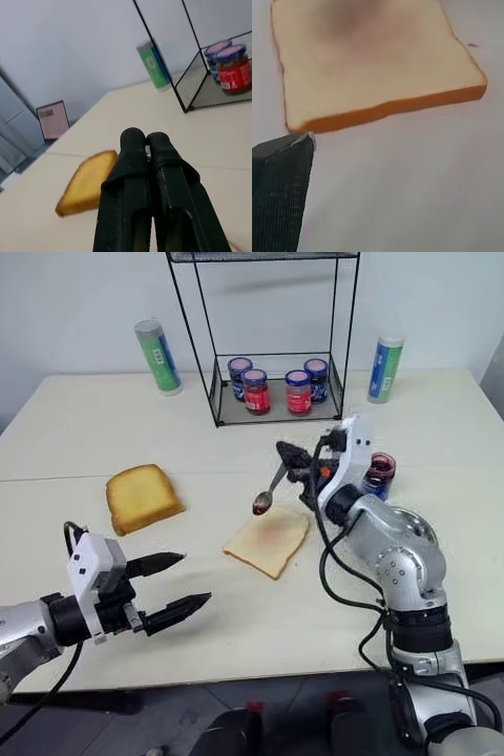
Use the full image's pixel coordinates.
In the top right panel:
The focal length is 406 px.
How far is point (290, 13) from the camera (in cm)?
23.7
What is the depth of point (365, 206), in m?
0.180
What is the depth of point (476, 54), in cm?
24.6
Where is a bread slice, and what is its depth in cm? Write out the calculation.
Position in the image: (367, 43)
Edges: (277, 57), (447, 21)
Apparent size = √((447 - 277)² + (57 - 21)²) = 174 px
Physical size ≈ 10.1 cm
Distance from the camera = focal length × physical size / apparent size = 406 × 10.1 / 174 = 23.6 cm
